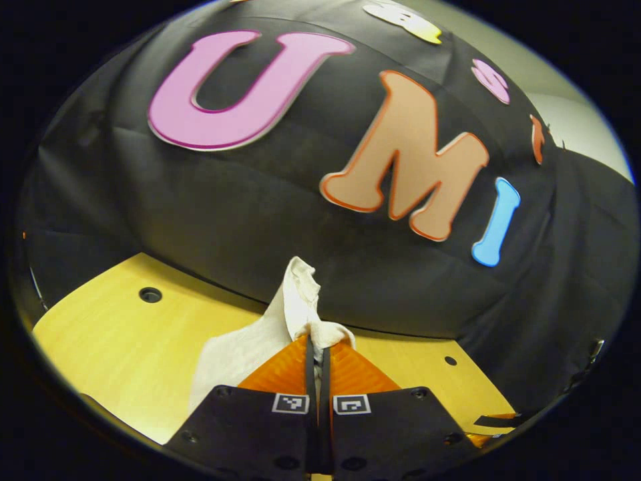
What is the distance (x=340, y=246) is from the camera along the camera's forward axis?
358mm

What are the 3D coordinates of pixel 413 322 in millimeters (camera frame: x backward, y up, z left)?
(-482, -242, -243)

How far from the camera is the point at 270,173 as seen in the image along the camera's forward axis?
288mm

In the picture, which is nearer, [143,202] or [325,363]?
[325,363]

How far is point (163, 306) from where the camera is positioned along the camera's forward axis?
0.304m

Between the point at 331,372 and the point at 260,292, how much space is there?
34.7 cm

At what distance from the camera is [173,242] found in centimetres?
34.5

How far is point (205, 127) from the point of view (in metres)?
0.232

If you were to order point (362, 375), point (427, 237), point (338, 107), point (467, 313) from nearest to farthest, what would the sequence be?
point (362, 375), point (338, 107), point (427, 237), point (467, 313)

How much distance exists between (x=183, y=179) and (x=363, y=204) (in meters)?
0.292

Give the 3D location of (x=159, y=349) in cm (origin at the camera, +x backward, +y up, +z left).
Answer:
(-21.7, -18.8, 25.0)

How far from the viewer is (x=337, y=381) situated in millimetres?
78

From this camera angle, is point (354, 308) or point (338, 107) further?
point (354, 308)

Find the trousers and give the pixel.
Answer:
(297, 300)

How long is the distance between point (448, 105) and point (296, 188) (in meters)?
0.301

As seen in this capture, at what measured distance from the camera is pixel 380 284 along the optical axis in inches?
16.07

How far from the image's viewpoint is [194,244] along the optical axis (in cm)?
34.6
